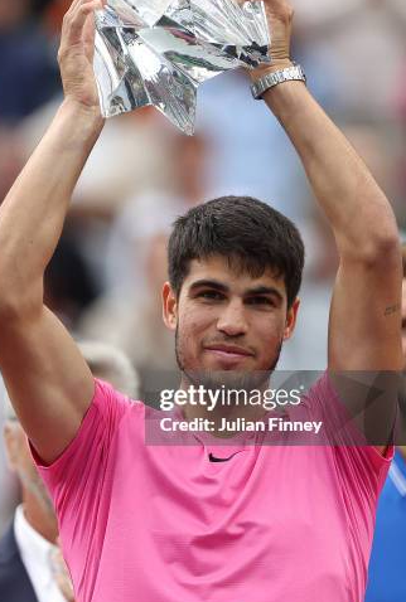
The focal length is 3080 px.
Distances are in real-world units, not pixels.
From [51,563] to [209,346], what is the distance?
226 cm

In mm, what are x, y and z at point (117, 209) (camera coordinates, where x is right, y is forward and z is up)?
(-440, 15927, 473)

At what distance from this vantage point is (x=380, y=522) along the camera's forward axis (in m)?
7.92

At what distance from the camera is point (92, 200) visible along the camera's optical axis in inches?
632

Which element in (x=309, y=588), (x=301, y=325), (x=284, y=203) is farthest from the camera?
(x=284, y=203)

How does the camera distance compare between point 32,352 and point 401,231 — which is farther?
point 401,231

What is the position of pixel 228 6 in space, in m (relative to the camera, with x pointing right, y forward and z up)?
(0.05, 5.95, 0.57)

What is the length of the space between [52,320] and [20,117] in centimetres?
1087

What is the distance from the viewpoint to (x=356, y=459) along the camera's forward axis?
19.9 feet

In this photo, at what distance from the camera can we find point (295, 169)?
16.1 m

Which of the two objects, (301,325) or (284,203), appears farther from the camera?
(284,203)

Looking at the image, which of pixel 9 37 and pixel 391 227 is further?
pixel 9 37

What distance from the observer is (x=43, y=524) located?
8.31m

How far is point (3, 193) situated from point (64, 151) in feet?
32.3

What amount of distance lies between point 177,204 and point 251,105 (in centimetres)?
121

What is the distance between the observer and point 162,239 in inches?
555

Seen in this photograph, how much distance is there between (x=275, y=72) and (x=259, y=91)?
57mm

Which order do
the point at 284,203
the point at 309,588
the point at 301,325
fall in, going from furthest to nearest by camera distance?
the point at 284,203 > the point at 301,325 > the point at 309,588

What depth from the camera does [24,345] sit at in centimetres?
584

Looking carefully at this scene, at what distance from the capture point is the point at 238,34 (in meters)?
5.92

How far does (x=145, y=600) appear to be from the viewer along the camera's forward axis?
566 cm

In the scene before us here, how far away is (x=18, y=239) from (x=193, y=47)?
53 centimetres

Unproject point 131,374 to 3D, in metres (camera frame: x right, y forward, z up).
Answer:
(-0.20, 8.56, -0.21)
